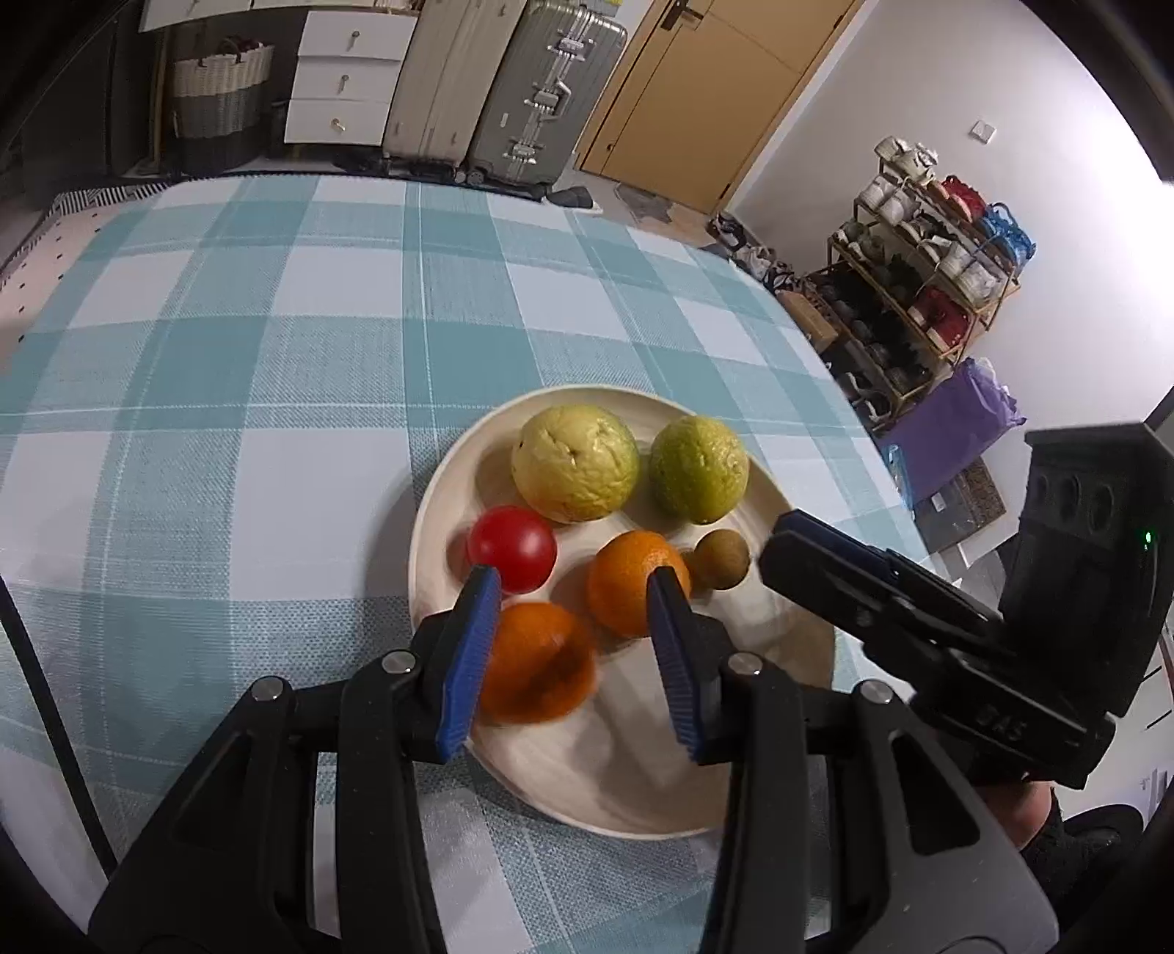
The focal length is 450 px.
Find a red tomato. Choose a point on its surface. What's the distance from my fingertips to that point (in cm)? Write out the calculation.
Where the fingertips would meet: pixel (575, 577), depth ≈ 13.1 cm
Red tomato: pixel (512, 547), depth ≈ 17.6 cm
Forward = object depth - fingertip depth = 17.6 - 13.1 = 4.5 cm
Right of the fingertips ≈ -2.5 cm
Down from the fingertips ≈ 0.0 cm
Total distance = √(forward² + right² + down²) = √(4.5² + (-2.5)² + 0.0²) = 5.1 cm
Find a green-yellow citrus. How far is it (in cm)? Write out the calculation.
Pixel: (699, 470)
Edges: (693, 523), (704, 416)
Apparent size = √((704 - 693)² + (523 - 416)²) = 108 px
Physical size ≈ 5.7 cm
Depth = focal length × physical size / apparent size = 450 × 5.7 / 108 = 23.8 cm
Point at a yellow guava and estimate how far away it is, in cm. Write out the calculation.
Pixel: (574, 463)
Edges: (510, 470), (639, 455)
Apparent size = √((639 - 510)² + (470 - 455)²) = 130 px
Physical size ≈ 5.9 cm
Depth = focal length × physical size / apparent size = 450 × 5.9 / 130 = 20.4 cm
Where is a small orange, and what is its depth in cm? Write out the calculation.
Pixel: (633, 580)
Edges: (592, 620), (675, 546)
Apparent size = √((675 - 592)² + (620 - 546)²) = 111 px
Physical size ≈ 4.9 cm
Depth = focal length × physical size / apparent size = 450 × 4.9 / 111 = 19.9 cm
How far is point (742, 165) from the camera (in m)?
2.357
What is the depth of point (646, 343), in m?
0.355
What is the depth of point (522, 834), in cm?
13.5
